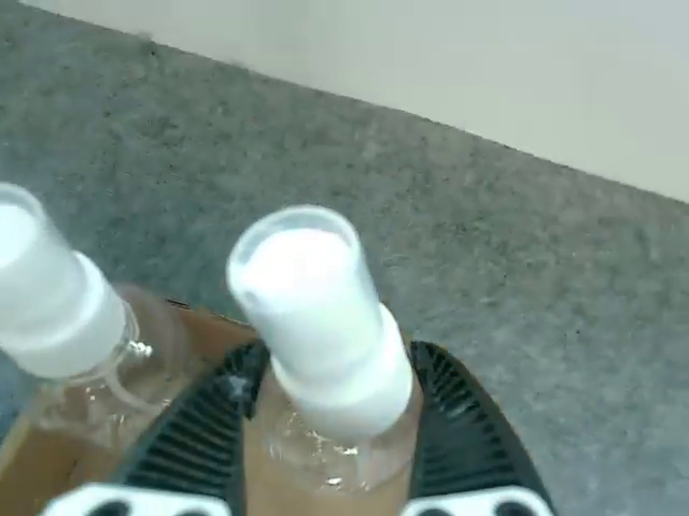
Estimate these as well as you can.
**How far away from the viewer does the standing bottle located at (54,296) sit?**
about 3.3 in

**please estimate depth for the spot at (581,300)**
about 9.5 in

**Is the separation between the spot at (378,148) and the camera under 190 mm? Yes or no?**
no

